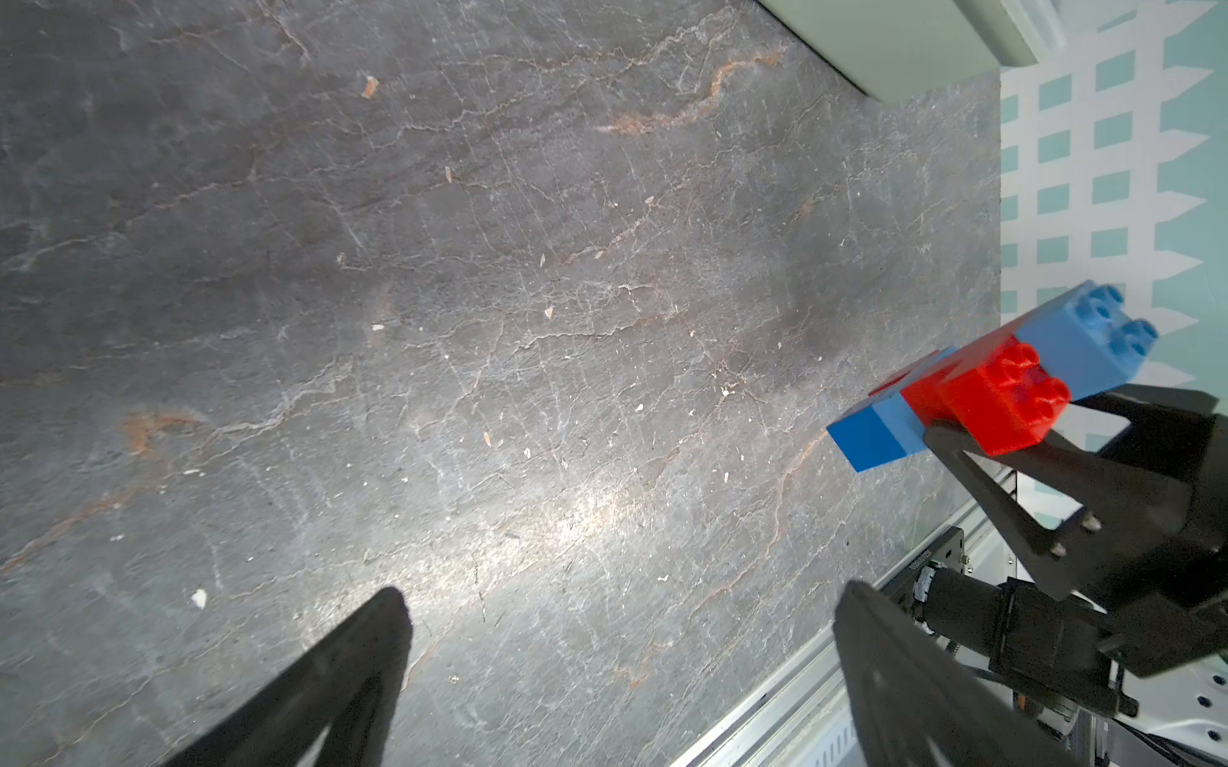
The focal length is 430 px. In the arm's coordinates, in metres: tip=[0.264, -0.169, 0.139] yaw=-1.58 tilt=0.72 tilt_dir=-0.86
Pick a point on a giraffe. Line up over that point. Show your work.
Giraffe: pixel (983, 393)
Going straight down, the gripper lands at: (470, 486)
Error right in the picture ≈ 0.167 m
Error up in the picture ≈ 0.040 m
Picture right, in the arm's axes = (cos(yaw), sin(yaw)) = (cos(-1.58), sin(-1.58)) = (-0.009, -1.000)
Picture up, in the arm's axes = (-sin(yaw), cos(yaw)) = (1.000, -0.009)
Move = error right × picture right + error up × picture up = 0.167 × (-0.009, -1.000) + 0.040 × (1.000, -0.009) = (0.038, -0.167) m
Goal = tip + move = (0.264, -0.169) + (0.038, -0.167) = (0.302, -0.336) m
Length of the move = √(0.038² + (-0.167)²) = 0.171 m
Already lined up (within 0.02 m)? 0.171 ≥ 0.02, so no
